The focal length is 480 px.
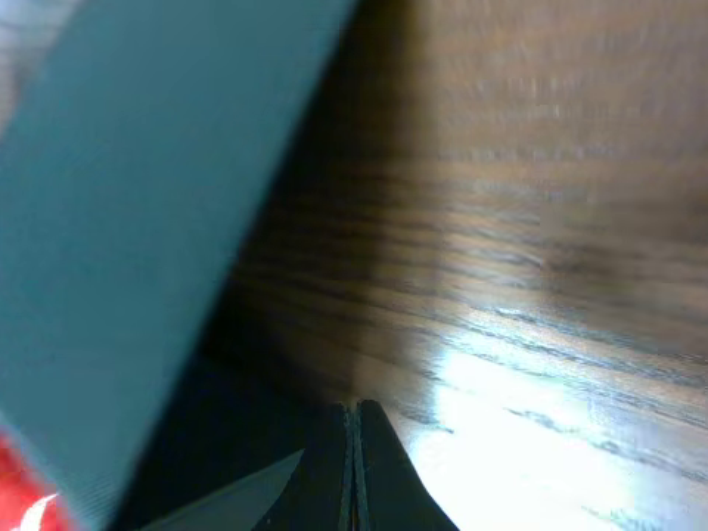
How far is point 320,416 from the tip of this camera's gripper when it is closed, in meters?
0.076

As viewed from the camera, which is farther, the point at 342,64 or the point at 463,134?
the point at 342,64

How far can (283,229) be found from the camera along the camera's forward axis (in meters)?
0.173

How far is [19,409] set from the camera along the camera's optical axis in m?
0.128

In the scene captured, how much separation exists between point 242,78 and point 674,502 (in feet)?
0.487

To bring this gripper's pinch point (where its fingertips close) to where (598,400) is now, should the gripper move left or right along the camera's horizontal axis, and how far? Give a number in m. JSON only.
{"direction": "right", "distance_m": 0.059}

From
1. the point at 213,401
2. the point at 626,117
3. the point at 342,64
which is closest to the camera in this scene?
the point at 626,117

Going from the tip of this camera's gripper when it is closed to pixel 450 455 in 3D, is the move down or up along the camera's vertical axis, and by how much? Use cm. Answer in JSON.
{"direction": "down", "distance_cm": 2.0}

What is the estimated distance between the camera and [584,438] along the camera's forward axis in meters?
0.115

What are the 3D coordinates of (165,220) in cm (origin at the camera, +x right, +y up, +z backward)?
(-5.0, 1.2, -12.6)

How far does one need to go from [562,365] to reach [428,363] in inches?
1.47

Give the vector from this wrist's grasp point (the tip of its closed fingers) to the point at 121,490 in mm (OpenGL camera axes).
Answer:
(-47, -13, -5)

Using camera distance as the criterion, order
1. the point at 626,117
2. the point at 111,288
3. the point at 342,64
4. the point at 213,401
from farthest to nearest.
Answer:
the point at 213,401 > the point at 342,64 > the point at 111,288 > the point at 626,117

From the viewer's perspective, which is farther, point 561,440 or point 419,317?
point 419,317

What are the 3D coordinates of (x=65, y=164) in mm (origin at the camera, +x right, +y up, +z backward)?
(-108, 38, -176)

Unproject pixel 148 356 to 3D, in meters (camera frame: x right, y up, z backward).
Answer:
(-0.047, -0.021, -0.109)

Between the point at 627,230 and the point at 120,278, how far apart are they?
0.125 metres

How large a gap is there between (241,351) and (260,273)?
0.035m

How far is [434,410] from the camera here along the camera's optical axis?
0.459 feet

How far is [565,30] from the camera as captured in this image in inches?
4.35

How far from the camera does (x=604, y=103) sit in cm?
10.7

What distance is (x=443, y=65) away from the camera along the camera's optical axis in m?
0.130

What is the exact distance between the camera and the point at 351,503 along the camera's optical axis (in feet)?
0.204

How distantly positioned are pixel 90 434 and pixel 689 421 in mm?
133

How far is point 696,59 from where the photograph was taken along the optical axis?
0.316ft

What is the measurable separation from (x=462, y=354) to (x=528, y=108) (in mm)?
66
